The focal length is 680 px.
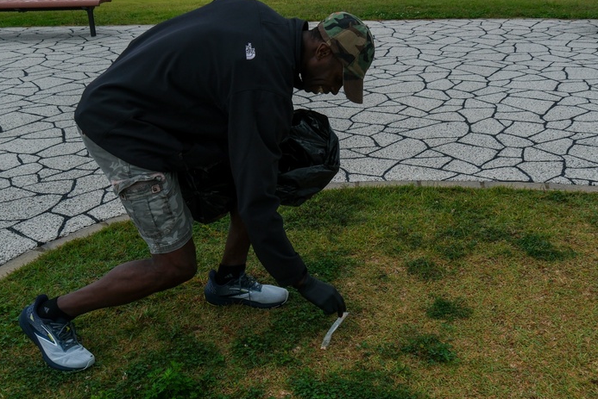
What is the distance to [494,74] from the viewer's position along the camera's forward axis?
7.58 m

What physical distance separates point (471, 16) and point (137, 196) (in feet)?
33.3

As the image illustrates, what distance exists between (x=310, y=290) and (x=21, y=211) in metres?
2.74

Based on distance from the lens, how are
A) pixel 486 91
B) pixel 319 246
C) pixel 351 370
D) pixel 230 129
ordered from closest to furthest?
pixel 230 129 < pixel 351 370 < pixel 319 246 < pixel 486 91

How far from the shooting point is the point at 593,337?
116 inches

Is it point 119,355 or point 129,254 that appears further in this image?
point 129,254

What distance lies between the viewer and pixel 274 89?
7.17ft

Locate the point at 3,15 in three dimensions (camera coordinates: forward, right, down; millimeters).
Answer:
(13801, -5940, -3715)

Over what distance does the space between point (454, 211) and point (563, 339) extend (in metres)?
1.39

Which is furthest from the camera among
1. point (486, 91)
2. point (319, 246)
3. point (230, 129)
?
point (486, 91)

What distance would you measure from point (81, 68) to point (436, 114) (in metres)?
4.69

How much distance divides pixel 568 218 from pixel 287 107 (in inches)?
98.0

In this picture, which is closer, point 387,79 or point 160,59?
point 160,59

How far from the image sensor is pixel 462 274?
11.5ft

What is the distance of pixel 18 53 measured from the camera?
9812mm

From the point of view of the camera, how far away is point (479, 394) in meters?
2.64

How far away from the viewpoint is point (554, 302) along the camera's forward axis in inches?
126

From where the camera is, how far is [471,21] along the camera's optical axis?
11138 millimetres

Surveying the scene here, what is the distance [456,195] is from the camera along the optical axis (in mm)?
4457

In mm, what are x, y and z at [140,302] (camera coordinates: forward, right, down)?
(3407, -784, 507)

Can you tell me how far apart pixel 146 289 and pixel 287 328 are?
0.70 meters

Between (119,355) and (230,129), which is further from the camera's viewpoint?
(119,355)

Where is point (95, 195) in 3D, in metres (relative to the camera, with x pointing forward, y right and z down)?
(4.79, -1.41, -0.03)
